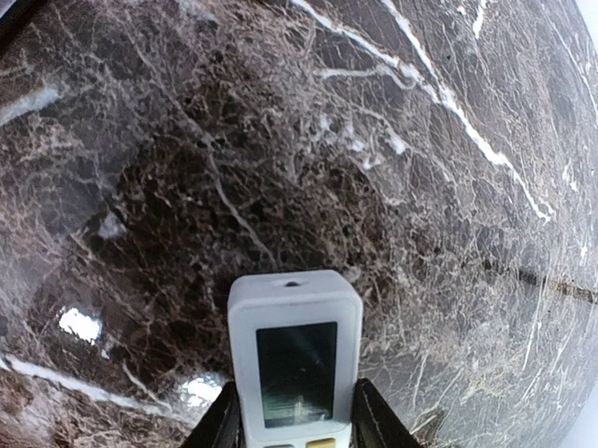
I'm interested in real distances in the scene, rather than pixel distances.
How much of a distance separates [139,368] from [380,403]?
76 mm

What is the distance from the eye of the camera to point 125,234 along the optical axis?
0.281 ft

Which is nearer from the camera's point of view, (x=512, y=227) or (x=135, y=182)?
(x=135, y=182)

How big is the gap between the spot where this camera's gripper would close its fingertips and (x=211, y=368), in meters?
0.032

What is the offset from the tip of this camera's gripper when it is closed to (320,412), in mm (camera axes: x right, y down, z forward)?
(5, -3, -16)

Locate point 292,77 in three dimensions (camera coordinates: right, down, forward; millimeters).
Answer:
(1, -49, 98)

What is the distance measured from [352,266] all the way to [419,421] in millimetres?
119

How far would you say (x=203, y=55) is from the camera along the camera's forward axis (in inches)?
3.40

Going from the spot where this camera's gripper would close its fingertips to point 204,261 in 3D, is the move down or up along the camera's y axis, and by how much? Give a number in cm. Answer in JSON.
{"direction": "up", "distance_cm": 4.3}

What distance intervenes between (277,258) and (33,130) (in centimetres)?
8.9

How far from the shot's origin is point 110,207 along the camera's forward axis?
83mm

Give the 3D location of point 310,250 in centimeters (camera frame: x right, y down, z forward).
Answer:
(0.7, 0.9, 10.9)

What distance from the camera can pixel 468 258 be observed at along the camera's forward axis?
5.71 inches

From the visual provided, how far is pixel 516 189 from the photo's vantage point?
0.157 meters

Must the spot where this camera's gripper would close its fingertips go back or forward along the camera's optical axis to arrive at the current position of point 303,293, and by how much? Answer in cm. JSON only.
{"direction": "back", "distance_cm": 1.9}

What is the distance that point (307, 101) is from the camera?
10.1cm

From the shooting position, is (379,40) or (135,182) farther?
(379,40)

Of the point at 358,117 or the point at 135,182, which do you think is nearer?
the point at 135,182

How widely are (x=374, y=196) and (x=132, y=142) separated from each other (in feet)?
0.279

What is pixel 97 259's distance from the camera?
8.3cm

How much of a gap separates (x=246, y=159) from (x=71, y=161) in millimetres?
54

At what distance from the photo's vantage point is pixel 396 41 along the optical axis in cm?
11.2

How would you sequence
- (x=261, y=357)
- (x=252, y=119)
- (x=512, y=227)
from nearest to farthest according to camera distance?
(x=261, y=357) → (x=252, y=119) → (x=512, y=227)

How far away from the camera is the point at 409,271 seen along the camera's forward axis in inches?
5.08

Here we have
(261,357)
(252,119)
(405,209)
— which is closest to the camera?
(261,357)

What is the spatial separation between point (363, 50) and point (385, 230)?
7.0 centimetres

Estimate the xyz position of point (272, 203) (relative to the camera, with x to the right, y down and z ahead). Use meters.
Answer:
(-0.006, -0.007, 0.102)
